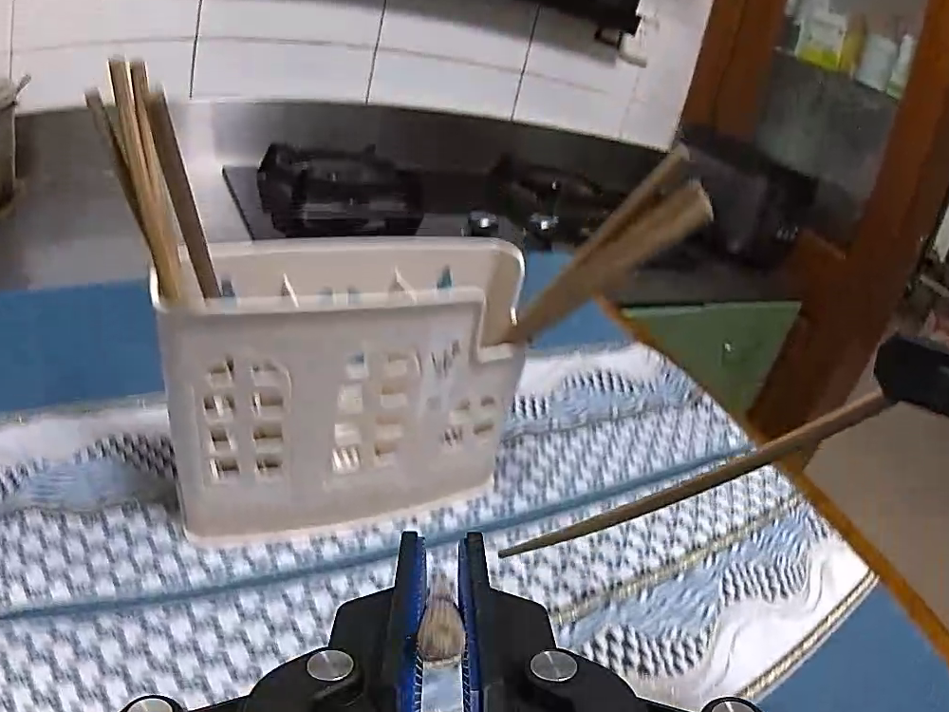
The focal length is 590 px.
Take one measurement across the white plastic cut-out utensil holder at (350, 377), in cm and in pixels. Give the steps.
Physical size: about 15.3 cm
Edges: (332, 238), (369, 519)
Size in pixels = sqrt((369 - 332)^2 + (519 - 238)^2) = 283 px
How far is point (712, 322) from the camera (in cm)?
95.4
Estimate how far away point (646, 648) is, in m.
0.289
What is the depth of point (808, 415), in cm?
118.3
